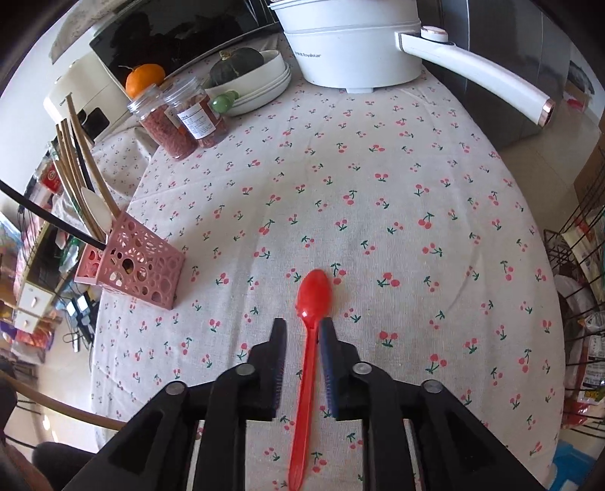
Q1. So how far away from us is the pink holder located at (140, 264) in this picture? [millimeters]
A1. 195

Q2. How far away does the red plastic spoon located at (314, 294) sit from the point where this was shot? [millimeters]
A2. 183

Q3. From the viewpoint of this shot, is the point at (171, 128) under 150mm away? Return a boolean.
A3. false

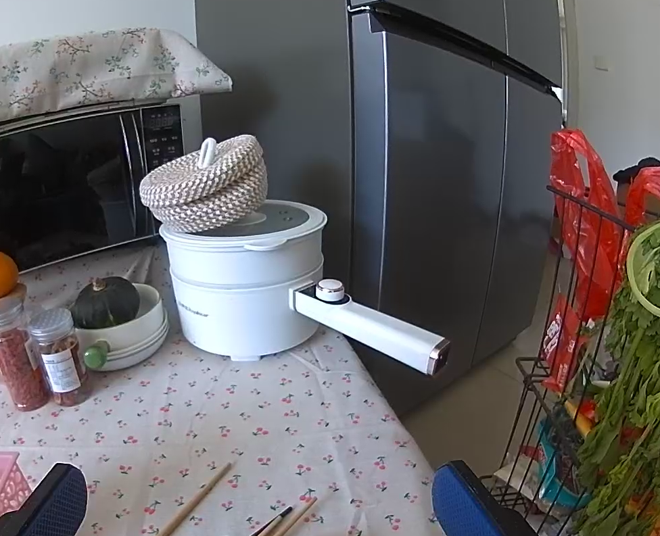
Q4. So how far away from us is the fridge located at (427, 142) in this picture? [millimeters]
A4. 601

Q5. How far away does the point at (593, 317) sit from the point where this was shot? [millimeters]
A5. 325

Q6. From the viewpoint of this shot, is the point at (273, 344) under 300mm away? Return a boolean.
A6. false

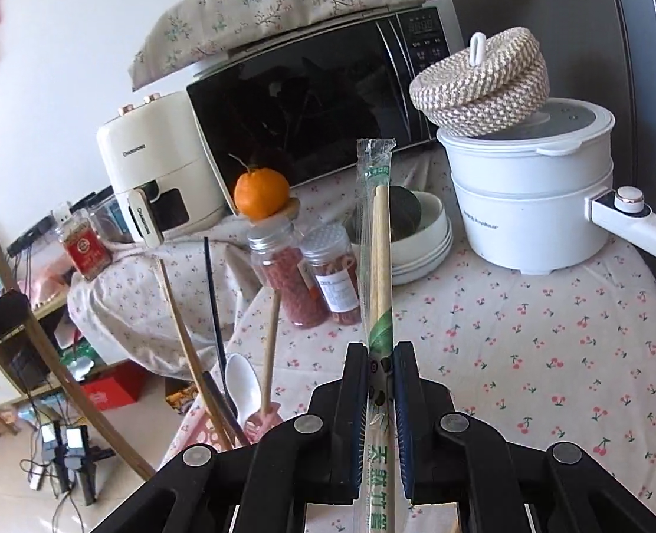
Q7. So how far away from us is the white spoon located at (242, 386) in this picture? [millimeters]
A7. 251

Q8. How far away does the white electric pot located at (533, 200) sit from the point where this was shot? [millimeters]
A8. 365

Q9. From the viewpoint of this shot, is the point at (631, 365) under 100mm away? Return a boolean.
A9. false

